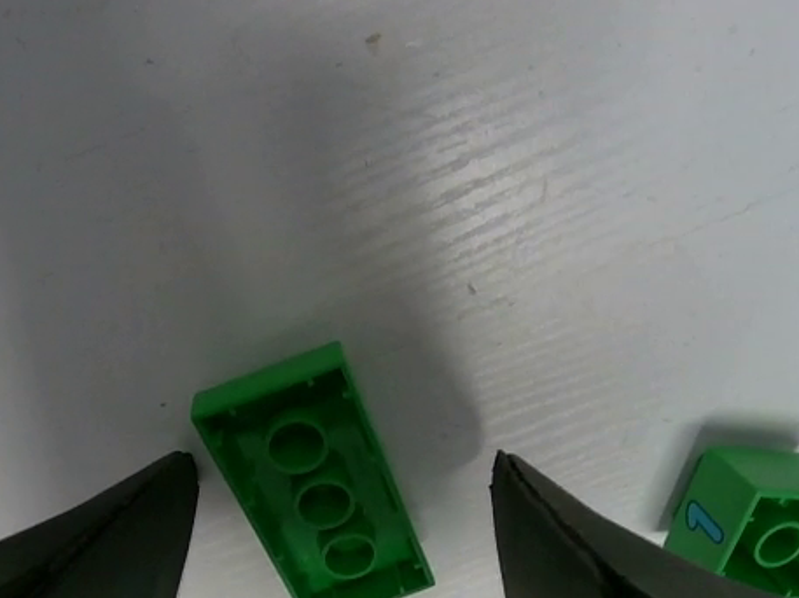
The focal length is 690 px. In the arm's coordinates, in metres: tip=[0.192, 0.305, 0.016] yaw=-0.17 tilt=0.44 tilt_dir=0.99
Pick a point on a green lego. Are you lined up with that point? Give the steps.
Green lego: at (287, 432)
Where the gripper would land: (342, 462)
Offset right in the picture ≈ -0.012 m
Offset up in the picture ≈ 0.009 m
Picture right, in the arm's axes = (cos(yaw), sin(yaw)) = (cos(-0.17), sin(-0.17)) = (0.986, -0.169)
Picture up, in the arm's axes = (-sin(yaw), cos(yaw)) = (0.169, 0.986)
Move = offset right × picture right + offset up × picture up = -0.012 × (0.986, -0.169) + 0.009 × (0.169, 0.986) = (-0.010, 0.011) m
New position = tip + move = (0.192, 0.305) + (-0.010, 0.011) = (0.182, 0.316) m
Distance to move = √((-0.010)² + 0.011²) = 0.015 m
Lined up (within 0.02 m)? 0.015 < 0.02, so yes
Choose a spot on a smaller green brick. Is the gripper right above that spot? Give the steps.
Smaller green brick: at (764, 516)
Where the gripper would land: (342, 462)
Offset right in the picture ≈ 0.098 m
Offset up in the picture ≈ -0.017 m
Picture right, in the arm's axes = (cos(yaw), sin(yaw)) = (cos(-0.17), sin(-0.17)) = (0.986, -0.169)
Picture up, in the arm's axes = (-sin(yaw), cos(yaw)) = (0.169, 0.986)
Move = offset right × picture right + offset up × picture up = 0.098 × (0.986, -0.169) + (-0.017) × (0.169, 0.986) = (0.094, -0.033) m
New position = tip + move = (0.192, 0.305) + (0.094, -0.033) = (0.286, 0.272) m
Distance to move = √(0.094² + (-0.033)²) = 0.100 m
Lined up (within 0.02 m)? 0.100 ≥ 0.02, so no
